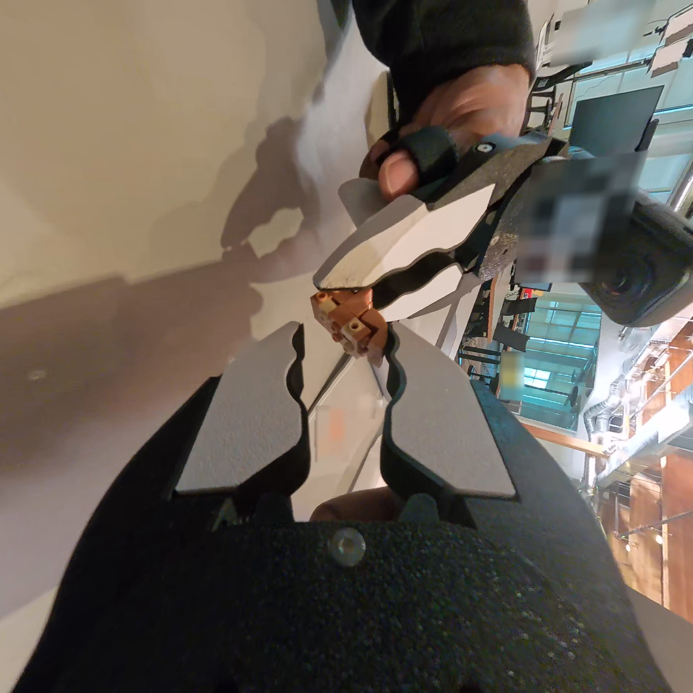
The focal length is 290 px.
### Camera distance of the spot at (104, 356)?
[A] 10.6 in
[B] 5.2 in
[B]

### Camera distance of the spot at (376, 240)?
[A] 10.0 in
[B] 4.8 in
[B]

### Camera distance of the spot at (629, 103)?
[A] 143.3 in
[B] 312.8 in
[A]

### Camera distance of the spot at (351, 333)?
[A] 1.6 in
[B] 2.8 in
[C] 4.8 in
[C]

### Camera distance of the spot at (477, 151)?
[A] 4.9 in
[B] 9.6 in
[A]

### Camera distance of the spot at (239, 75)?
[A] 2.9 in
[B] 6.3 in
[B]

